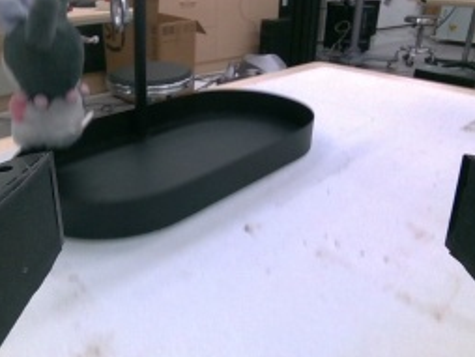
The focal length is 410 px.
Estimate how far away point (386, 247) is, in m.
0.260
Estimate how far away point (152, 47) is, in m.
2.299
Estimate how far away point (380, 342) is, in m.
0.192
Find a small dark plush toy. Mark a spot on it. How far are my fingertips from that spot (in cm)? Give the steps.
Where the fingertips would meet: pixel (248, 174), depth ~ 11.4 cm
Small dark plush toy: pixel (43, 43), depth ~ 26.9 cm
Forward = object depth - fingertip depth = 26.9 - 11.4 = 15.5 cm
Right of the fingertips ~ -12.2 cm
Down from the fingertips ~ -7.7 cm
Straight-line distance = sqrt(forward**2 + right**2 + down**2) = sqrt(15.5**2 + (-12.2)**2 + (-7.7)**2) = 21.2 cm
